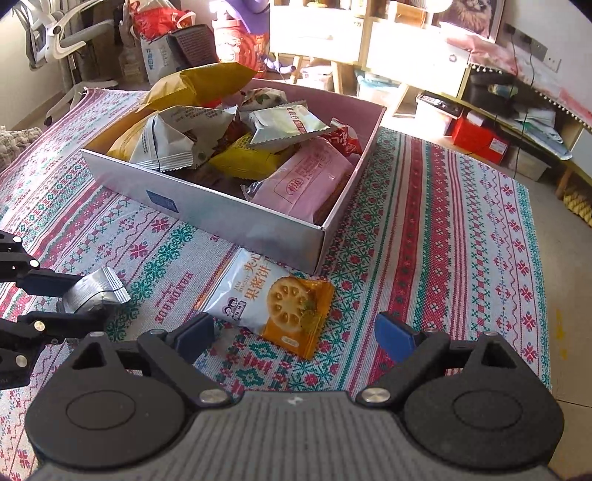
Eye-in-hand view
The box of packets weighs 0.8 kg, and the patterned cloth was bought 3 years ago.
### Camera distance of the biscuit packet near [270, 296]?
approximately 6.1 inches

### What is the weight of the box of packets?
The box of packets weighs 0.8 kg.

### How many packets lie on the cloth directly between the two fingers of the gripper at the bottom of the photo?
One packet

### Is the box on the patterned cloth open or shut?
The box is open.

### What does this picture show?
A black robot gripper faces an orange and white packet on a patterned cloth, with a box of assorted snack packets behind it and a cluttered room in the background.

